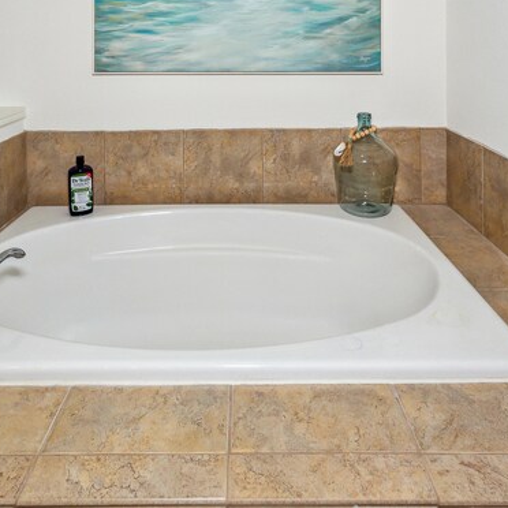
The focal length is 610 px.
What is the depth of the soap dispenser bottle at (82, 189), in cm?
205.7
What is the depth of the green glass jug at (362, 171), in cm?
204.5
